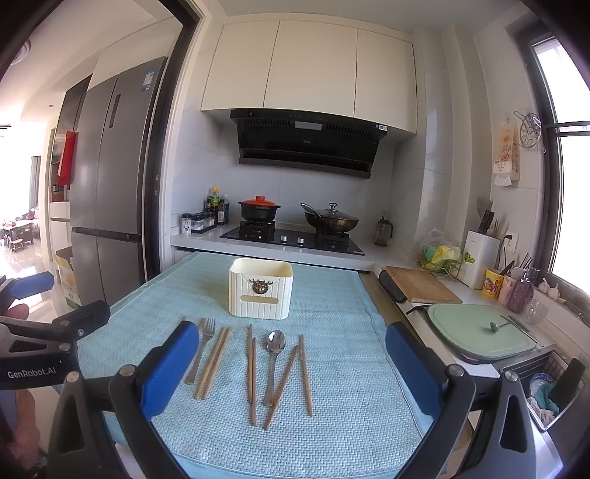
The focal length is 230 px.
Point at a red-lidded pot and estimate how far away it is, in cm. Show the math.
Location: (259, 210)
Edge pixels: (241, 207), (276, 210)
Span in pixels = sqrt((276 - 241)**2 + (210 - 207)**2) = 35 px
True span ~ 20.0 cm
Distance = focal length * true span / span in pixels = 230 * 20.0 / 35 = 131.4 cm
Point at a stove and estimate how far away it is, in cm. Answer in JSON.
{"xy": [320, 240], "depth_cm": 122.3}
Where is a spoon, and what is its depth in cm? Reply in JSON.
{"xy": [275, 341], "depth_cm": 45.9}
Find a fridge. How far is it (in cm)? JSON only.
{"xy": [125, 122], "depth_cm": 83.6}
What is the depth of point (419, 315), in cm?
52.4
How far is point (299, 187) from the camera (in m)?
1.494
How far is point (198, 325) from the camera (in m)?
0.497
